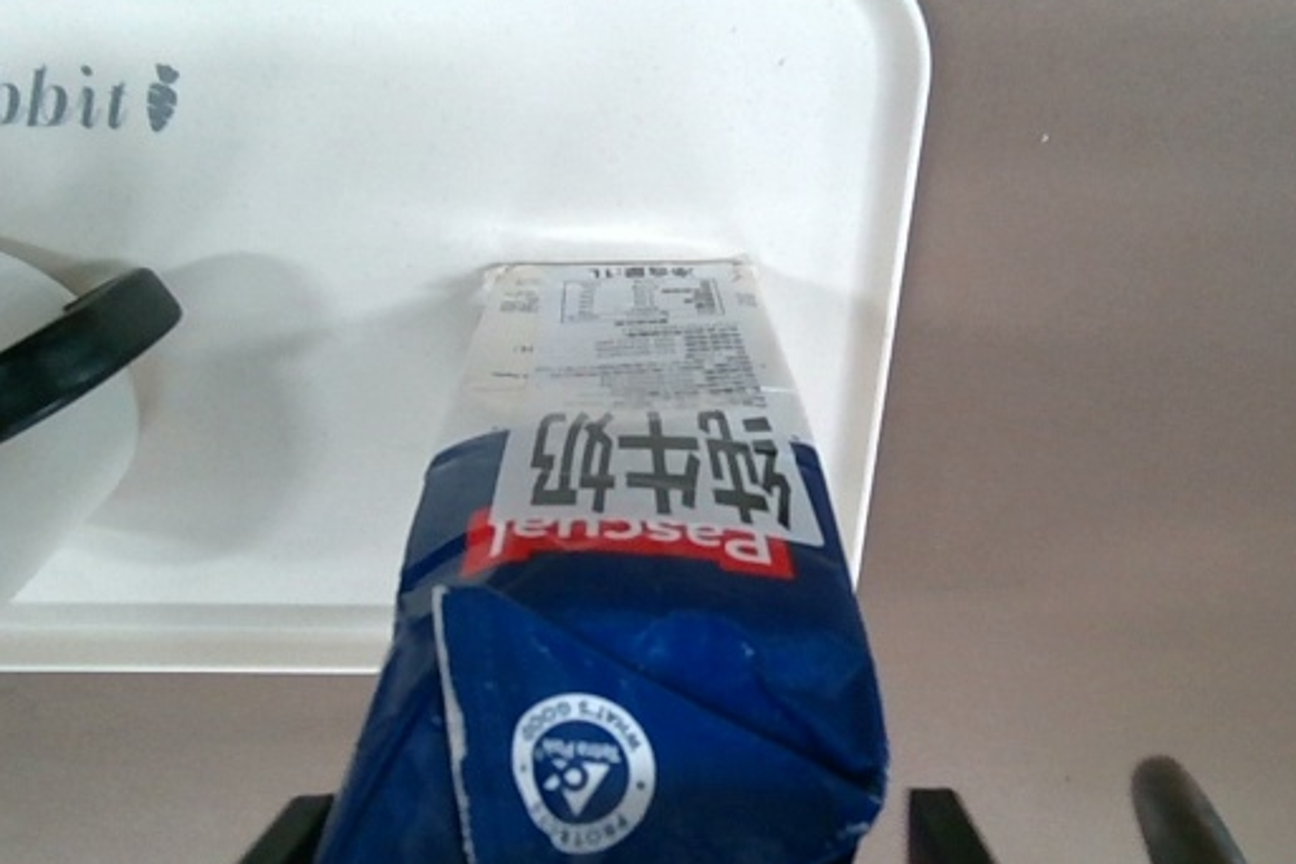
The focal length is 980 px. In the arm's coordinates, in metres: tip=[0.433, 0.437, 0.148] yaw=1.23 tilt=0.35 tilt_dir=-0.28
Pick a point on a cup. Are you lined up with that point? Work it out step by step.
Cup: pixel (8, 413)
Where the gripper would land: (638, 433)
Offset right in the image ≈ -0.129 m
Offset up in the image ≈ 0.046 m
Image right, in the arm's axes = (cos(yaw), sin(yaw)) = (cos(1.23), sin(1.23)) = (0.334, 0.942)
Image up, in the arm's axes = (-sin(yaw), cos(yaw)) = (-0.942, 0.334)
Move = offset right * image right + offset up * image up = -0.129 * (0.334, 0.942) + 0.046 * (-0.942, 0.334) = (-0.086, -0.106) m
Goal = tip + move = (0.433, 0.437) + (-0.086, -0.106) = (0.347, 0.331) m
Distance to move = sqrt((-0.086)^2 + (-0.106)^2) = 0.136 m
Lined up (within 0.02 m)? 0.136 >= 0.02, so no
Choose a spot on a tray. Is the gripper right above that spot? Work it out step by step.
Tray: pixel (317, 114)
Where the gripper would land: (638, 433)
Offset right in the image ≈ -0.079 m
Offset up in the image ≈ 0.094 m
Image right, in the arm's axes = (cos(yaw), sin(yaw)) = (cos(1.23), sin(1.23)) = (0.334, 0.942)
Image up, in the arm's axes = (-sin(yaw), cos(yaw)) = (-0.942, 0.334)
Move = offset right * image right + offset up * image up = -0.079 * (0.334, 0.942) + 0.094 * (-0.942, 0.334) = (-0.115, -0.043) m
Goal = tip + move = (0.433, 0.437) + (-0.115, -0.043) = (0.318, 0.394) m
Distance to move = sqrt((-0.115)^2 + (-0.043)^2) = 0.123 m
Lined up (within 0.02 m)? 0.123 >= 0.02, so no
